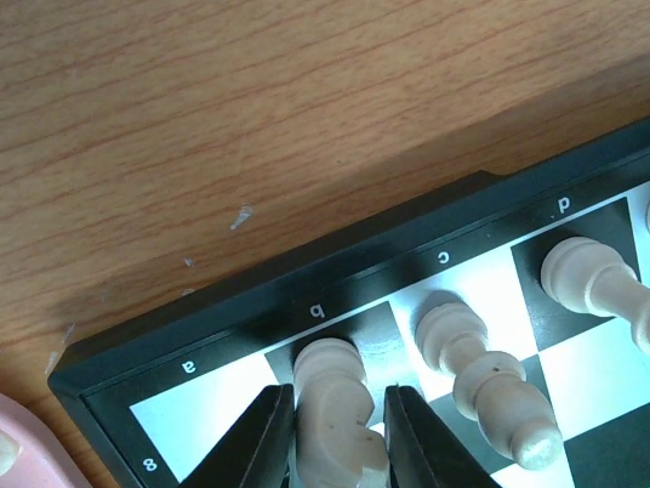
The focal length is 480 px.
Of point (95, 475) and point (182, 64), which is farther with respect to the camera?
point (95, 475)

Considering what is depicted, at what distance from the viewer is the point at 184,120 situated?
10.8 centimetres

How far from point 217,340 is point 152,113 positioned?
2.09 inches

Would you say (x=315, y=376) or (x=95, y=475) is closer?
(x=315, y=376)

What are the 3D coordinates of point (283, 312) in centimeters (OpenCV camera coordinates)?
(-0.9, 1.5, 10.8)

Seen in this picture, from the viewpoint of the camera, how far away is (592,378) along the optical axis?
0.126m

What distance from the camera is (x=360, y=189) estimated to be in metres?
0.119

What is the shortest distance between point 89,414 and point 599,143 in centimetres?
13.3

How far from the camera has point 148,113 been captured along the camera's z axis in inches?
4.21

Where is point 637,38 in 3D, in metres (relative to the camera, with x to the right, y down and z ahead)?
(0.080, -0.053, 0.118)

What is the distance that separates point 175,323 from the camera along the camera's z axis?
0.106 m

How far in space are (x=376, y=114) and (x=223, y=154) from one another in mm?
38

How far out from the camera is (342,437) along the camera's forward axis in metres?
0.084

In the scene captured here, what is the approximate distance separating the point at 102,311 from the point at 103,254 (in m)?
0.015

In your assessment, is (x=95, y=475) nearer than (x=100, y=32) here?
No

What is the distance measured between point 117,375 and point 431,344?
71 millimetres

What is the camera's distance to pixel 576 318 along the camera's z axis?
0.393ft

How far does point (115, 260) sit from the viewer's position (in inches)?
4.54

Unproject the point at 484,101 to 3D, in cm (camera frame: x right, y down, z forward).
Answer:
(4.0, -3.6, 11.7)

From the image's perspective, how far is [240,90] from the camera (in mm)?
108

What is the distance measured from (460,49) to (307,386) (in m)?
0.085
